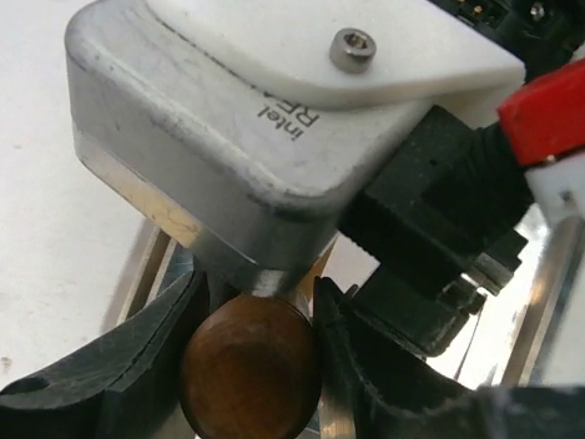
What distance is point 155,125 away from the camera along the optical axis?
0.07 metres

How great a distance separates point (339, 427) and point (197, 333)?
0.03 m

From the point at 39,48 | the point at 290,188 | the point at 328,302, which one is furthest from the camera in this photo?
the point at 39,48

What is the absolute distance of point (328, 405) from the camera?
0.340ft

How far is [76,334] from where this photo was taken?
13.57 inches

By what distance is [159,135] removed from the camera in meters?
0.07

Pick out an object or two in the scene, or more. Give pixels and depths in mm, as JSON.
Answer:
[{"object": "rolling pin", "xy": [252, 378], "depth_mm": 98}]

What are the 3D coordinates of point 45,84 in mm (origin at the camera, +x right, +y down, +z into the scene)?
(-168, -92, 362)

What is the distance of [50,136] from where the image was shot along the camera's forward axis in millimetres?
359

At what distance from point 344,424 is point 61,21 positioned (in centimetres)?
37.0

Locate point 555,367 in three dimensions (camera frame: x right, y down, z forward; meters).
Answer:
(0.161, 0.091, 0.332)

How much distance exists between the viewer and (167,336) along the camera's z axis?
10.0 centimetres

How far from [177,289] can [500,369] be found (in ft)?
0.88

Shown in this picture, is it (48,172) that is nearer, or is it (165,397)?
(165,397)

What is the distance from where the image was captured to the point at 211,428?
0.10 meters

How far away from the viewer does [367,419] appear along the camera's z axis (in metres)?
0.06

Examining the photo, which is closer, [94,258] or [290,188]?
[290,188]

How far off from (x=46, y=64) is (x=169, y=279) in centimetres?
17.1
